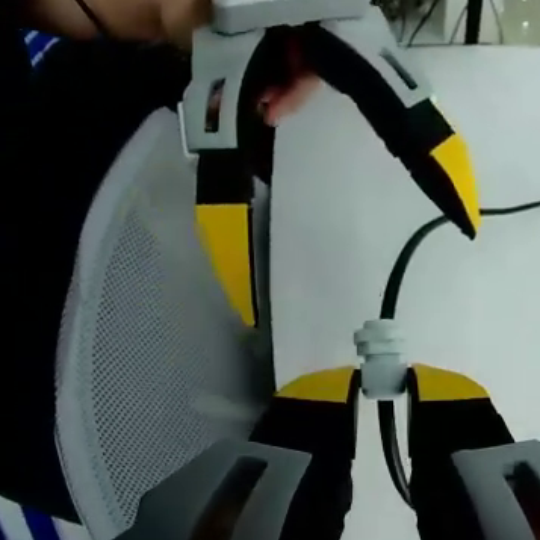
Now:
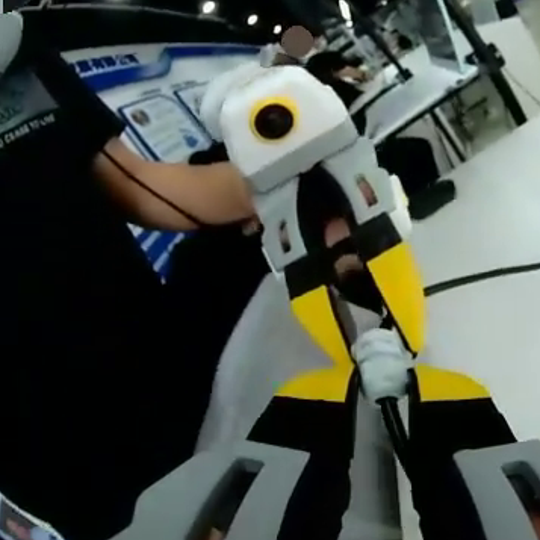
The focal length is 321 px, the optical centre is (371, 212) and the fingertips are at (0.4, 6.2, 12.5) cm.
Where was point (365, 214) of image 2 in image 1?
[409, 96]
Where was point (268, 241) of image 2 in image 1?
[191, 99]
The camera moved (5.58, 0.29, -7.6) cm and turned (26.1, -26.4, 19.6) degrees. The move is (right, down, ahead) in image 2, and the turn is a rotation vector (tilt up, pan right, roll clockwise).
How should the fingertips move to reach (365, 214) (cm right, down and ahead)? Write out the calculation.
Same point in image 1: (409, 96)
Lens distortion: small
Without the rotation = (409, 96) rotated by (-26.1, 26.4, -19.6) degrees = (549, 207)
Disparity in x = 549 − 365 = 184 px
Pixels from centre = 549 − 371 = 178 px
Depth = (focal length × move right − pixels from centre × move ahead) ÷ disparity = (321 × 5.58 − 178 × (-7.6)) ÷ 184 = (1791.18 − (-1352.8)) ÷ 184 = 3143.98 ÷ 184 = 17.1 cm
Right of the camera = (x − centre x) × depth ÷ focal length = (365 − 371) × 17.1 ÷ 321 = -0.3 cm
Down from the camera = (y − centre y) × depth ÷ focal length = (214 − 212) × 17.1 ÷ 321 = 0.1 cm
Offset = (right, down, depth) − fingertips = (-0.3, 0.1, 17.1) − (0.4, 6.2, 12.5) = (-0.7, -6.1, 4.6) cm
Between the fingers? no
